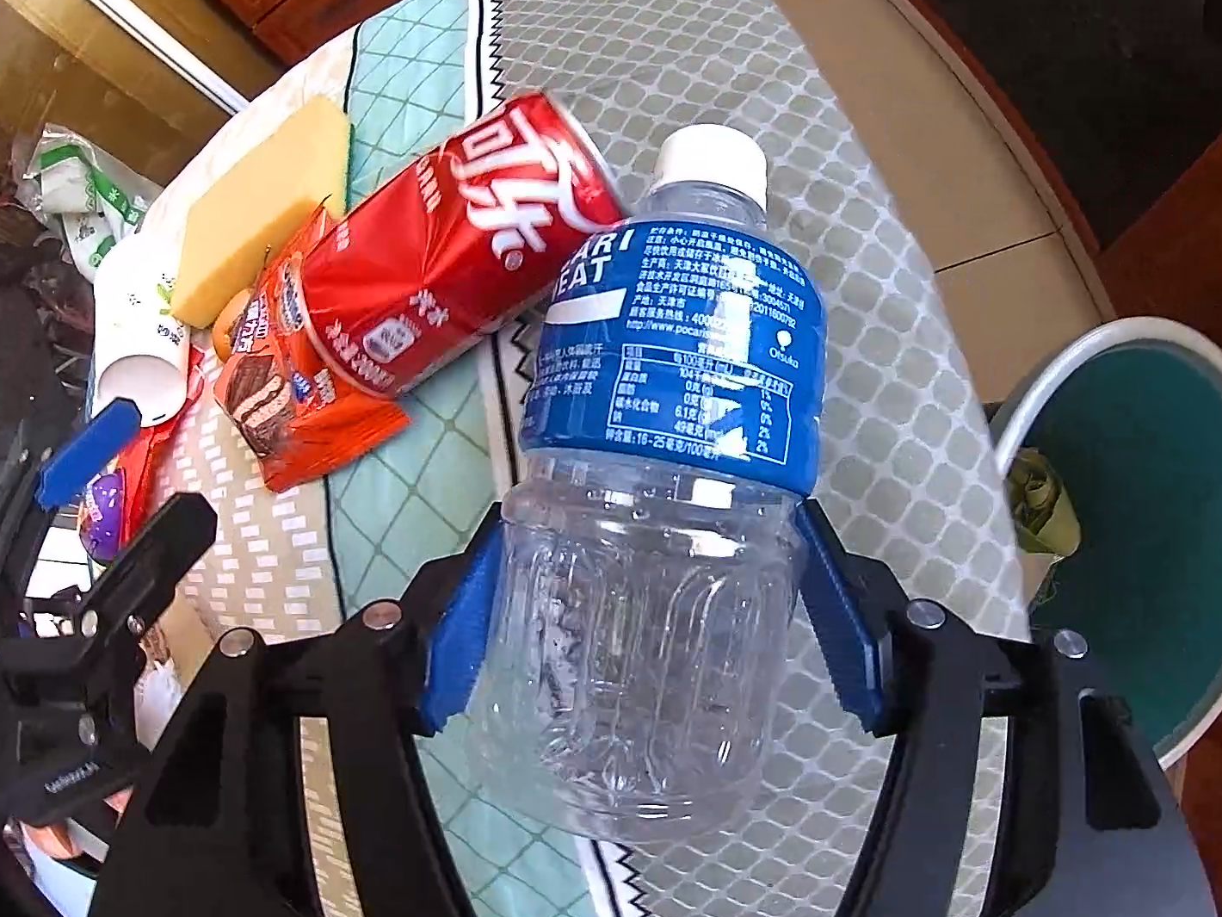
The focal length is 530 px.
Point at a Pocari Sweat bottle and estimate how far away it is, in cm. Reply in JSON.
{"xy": [622, 705], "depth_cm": 7.9}
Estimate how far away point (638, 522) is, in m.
0.084
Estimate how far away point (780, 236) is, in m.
0.151
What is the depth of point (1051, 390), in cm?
17.1
